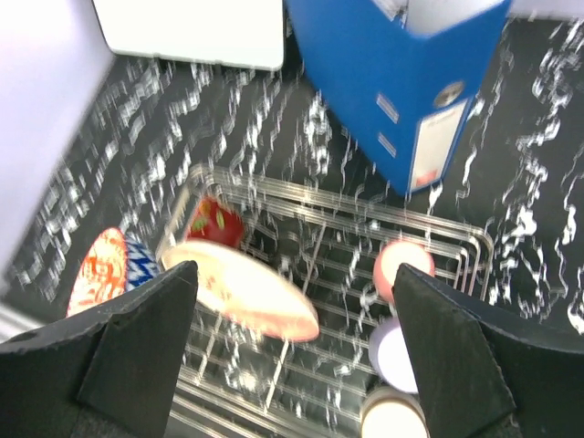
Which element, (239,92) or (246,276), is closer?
(246,276)

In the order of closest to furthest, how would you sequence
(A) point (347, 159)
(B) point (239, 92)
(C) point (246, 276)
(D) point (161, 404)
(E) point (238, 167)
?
1. (D) point (161, 404)
2. (C) point (246, 276)
3. (A) point (347, 159)
4. (E) point (238, 167)
5. (B) point (239, 92)

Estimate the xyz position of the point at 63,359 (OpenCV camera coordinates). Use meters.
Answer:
(-0.044, 0.026, 0.066)

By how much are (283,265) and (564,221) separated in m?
0.397

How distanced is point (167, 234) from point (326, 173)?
29.2 cm

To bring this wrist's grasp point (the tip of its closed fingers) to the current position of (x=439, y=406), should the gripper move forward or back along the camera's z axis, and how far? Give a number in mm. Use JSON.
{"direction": "back", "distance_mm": 50}

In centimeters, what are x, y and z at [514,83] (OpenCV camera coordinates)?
(34.1, -21.8, 55.1)

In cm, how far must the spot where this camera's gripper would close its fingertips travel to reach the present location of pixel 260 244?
42.8

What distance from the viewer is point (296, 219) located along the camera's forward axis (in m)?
0.571

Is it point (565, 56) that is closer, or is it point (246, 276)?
point (246, 276)

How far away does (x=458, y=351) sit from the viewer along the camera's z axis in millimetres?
87

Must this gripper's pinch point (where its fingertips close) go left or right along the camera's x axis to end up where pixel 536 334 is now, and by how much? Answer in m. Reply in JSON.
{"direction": "right", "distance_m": 0.052}

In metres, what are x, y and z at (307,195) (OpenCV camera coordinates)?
(0.018, -0.044, 0.578)

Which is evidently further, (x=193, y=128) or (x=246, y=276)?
(x=193, y=128)

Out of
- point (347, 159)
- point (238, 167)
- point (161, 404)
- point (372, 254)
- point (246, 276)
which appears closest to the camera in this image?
point (161, 404)

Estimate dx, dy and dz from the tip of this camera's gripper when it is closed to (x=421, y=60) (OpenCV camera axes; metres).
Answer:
(0.097, -0.143, 0.120)

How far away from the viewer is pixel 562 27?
559 millimetres

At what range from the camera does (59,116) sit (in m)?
0.712

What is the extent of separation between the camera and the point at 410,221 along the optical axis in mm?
528

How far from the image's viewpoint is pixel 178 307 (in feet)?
0.416

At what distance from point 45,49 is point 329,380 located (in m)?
0.769

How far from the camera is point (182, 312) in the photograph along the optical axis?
131 mm

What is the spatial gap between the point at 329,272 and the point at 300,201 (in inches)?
4.92

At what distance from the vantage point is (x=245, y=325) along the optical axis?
0.529 meters

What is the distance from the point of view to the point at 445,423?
0.311 ft

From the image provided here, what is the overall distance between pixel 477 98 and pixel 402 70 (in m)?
0.336

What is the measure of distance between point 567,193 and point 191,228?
0.511 meters
